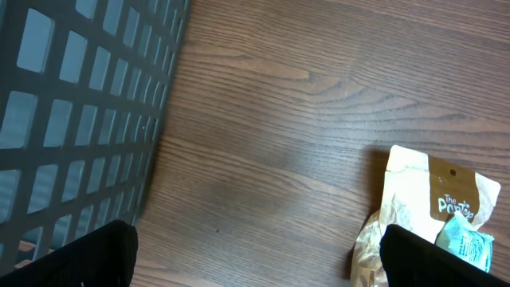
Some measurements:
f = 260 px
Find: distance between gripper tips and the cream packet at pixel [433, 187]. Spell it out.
Nine inches.
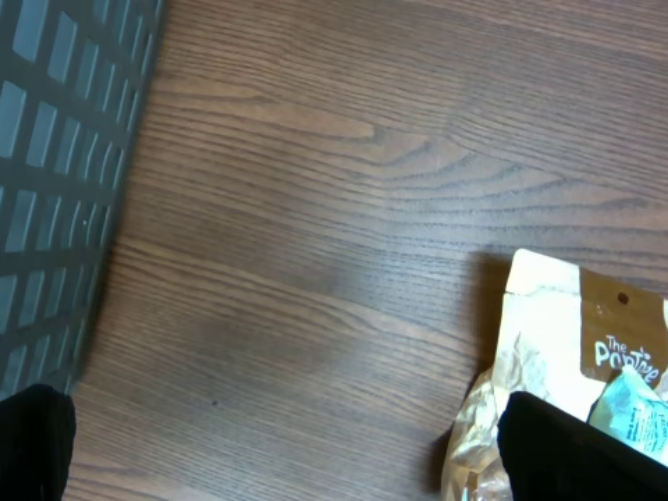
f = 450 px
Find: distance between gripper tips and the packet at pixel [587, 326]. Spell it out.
Nine inches.
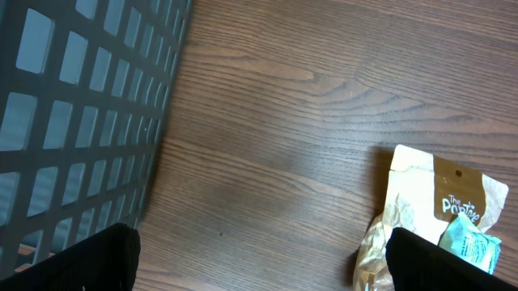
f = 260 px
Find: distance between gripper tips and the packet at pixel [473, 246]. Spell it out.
Ten inches.
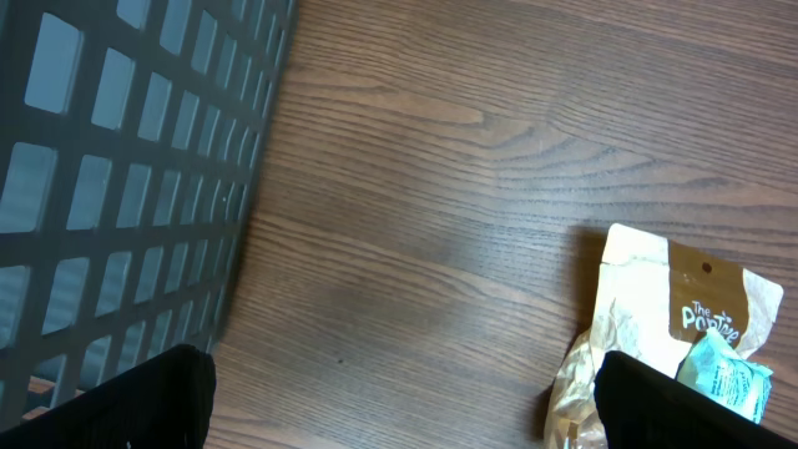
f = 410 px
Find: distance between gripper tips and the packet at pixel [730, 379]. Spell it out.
Ten inches.
